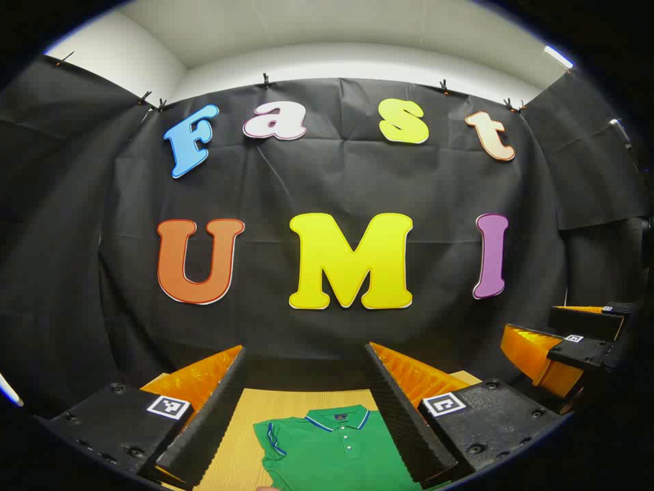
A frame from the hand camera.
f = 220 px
In this image, is point 265,372 over 80 cm away from the camera? Answer yes or no.
=> no
how far away is point 455,209 from the camera in this shot
=> The distance from the camera to point 455,209 is 60.4 cm.
Need depth of point 354,378 from the camera.
=> In this image, the depth of point 354,378 is roughly 54.7 cm.
How far does point 185,140 lie from the point of view of this shot?
=> The camera is separated from point 185,140 by 53.4 cm.
